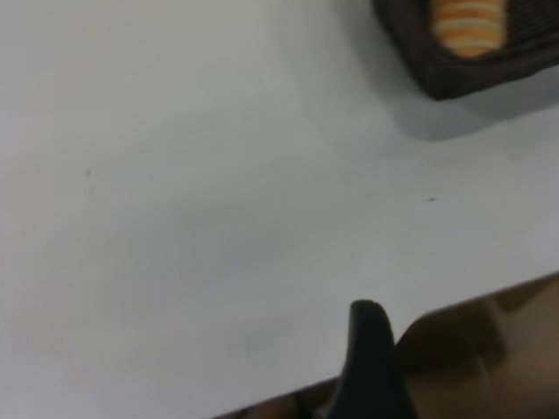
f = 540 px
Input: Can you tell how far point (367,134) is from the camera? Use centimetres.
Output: 49.0 cm
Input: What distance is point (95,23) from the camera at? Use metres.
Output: 0.542 m
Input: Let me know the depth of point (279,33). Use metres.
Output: 0.534 m
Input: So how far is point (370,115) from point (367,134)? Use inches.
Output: 0.8 in
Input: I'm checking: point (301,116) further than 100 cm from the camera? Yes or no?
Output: no
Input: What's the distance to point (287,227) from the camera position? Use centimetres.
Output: 45.8 cm
